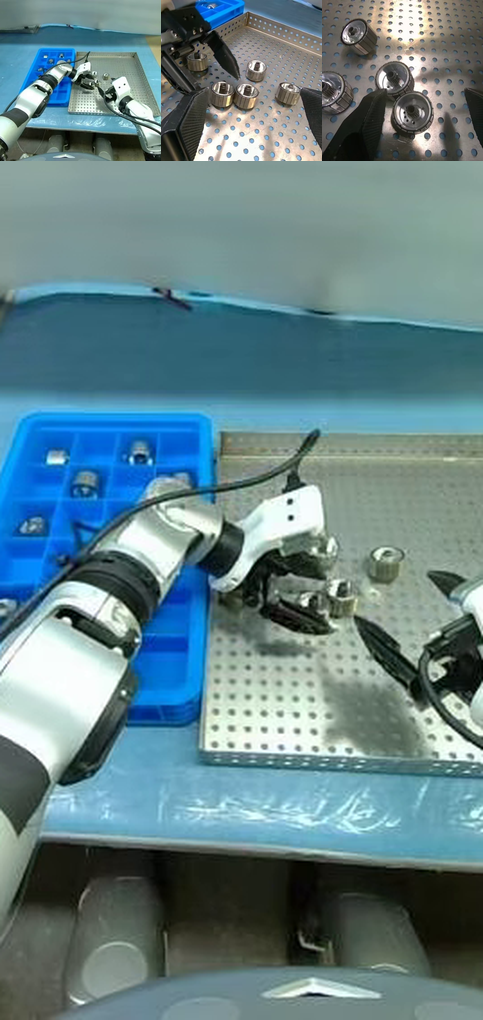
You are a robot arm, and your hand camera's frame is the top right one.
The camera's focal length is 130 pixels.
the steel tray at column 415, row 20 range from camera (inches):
8
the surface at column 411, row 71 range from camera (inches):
6
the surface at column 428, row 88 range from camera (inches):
6
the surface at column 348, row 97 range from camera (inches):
5
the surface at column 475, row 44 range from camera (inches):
7
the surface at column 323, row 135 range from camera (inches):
5
